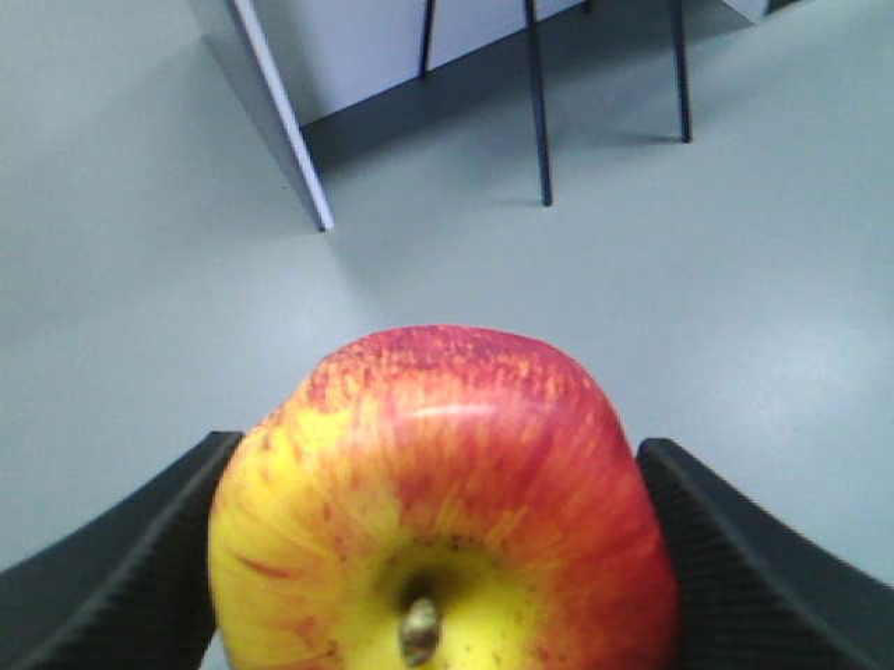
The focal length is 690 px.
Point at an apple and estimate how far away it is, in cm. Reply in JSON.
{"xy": [439, 508], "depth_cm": 8.9}
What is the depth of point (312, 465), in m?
0.090
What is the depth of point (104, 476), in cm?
122.4
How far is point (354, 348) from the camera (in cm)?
11.2
